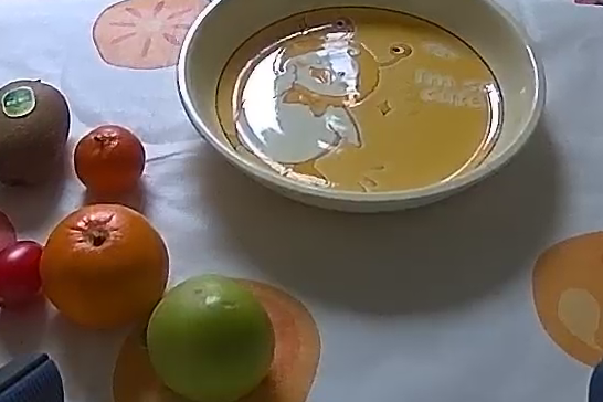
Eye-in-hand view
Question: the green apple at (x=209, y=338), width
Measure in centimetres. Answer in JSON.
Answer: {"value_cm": 5.4}

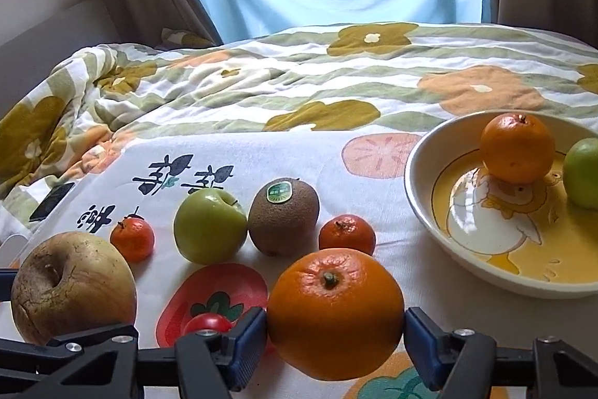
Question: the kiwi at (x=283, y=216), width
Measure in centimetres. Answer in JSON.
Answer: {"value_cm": 4.8}

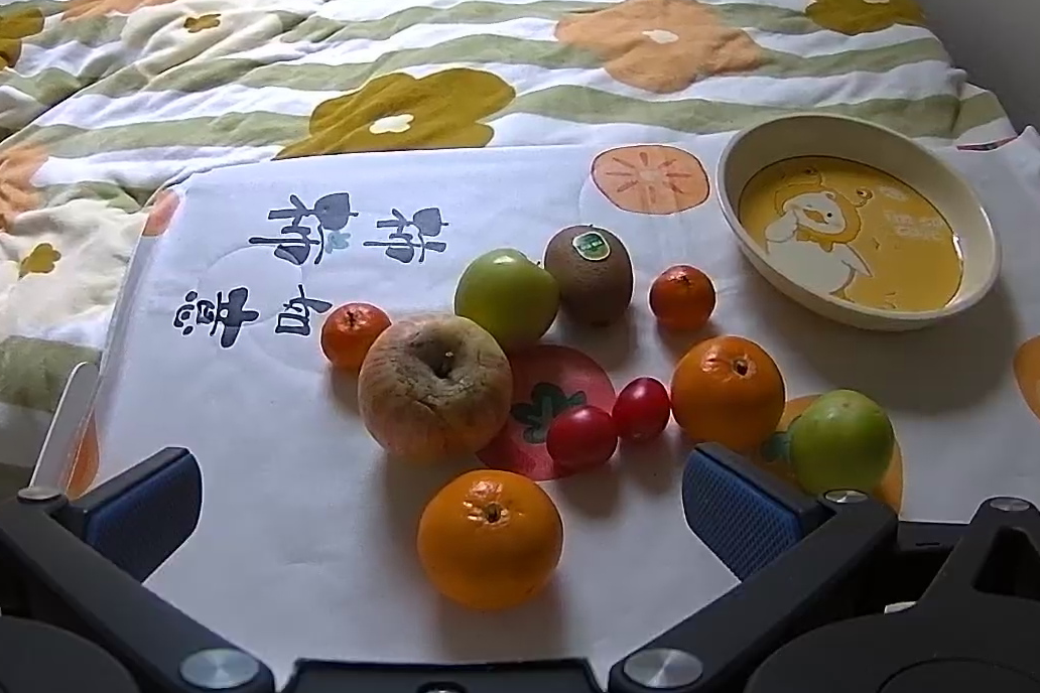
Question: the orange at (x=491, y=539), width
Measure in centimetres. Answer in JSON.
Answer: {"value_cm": 6.0}

